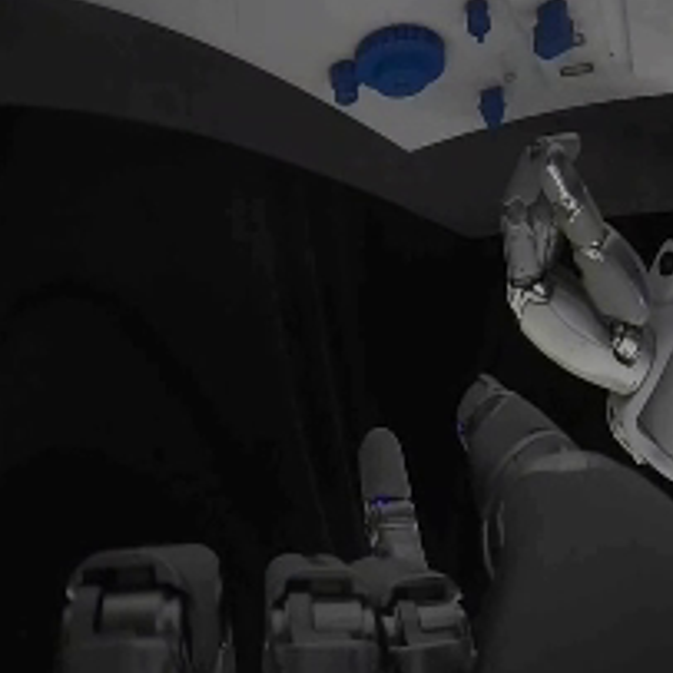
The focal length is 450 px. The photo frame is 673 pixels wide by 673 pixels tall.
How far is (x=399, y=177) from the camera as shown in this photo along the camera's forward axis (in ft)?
1.861

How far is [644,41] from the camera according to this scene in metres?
0.248

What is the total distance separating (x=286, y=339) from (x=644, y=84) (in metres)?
0.694

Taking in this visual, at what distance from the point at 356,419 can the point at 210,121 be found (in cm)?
68.3

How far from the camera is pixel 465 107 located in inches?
15.39

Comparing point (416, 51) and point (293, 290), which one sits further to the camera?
point (293, 290)

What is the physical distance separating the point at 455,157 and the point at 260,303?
1.461 feet

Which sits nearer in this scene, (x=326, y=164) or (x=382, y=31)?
(x=382, y=31)

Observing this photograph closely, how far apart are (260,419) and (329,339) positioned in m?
0.203

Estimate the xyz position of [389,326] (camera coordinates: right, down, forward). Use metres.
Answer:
(0.118, -0.018, 1.017)

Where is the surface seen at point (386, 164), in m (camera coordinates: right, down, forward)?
(0.049, -0.161, 0.521)

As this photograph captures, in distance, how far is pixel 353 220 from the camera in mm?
967

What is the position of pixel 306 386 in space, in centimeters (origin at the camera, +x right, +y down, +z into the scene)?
(-5.9, 7.7, 91.0)

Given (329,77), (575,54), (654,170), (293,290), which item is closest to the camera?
(575,54)

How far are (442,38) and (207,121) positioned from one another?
194mm

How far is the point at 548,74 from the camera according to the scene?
31.0 cm

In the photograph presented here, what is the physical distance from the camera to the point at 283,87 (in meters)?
0.348

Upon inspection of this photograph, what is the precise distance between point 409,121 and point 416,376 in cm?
63.8

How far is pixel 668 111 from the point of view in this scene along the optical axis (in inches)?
13.35

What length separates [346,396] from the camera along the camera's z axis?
974 millimetres

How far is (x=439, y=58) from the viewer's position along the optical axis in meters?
0.296

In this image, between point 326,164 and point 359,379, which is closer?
point 326,164

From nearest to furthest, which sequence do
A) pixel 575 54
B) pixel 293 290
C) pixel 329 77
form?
pixel 575 54
pixel 329 77
pixel 293 290
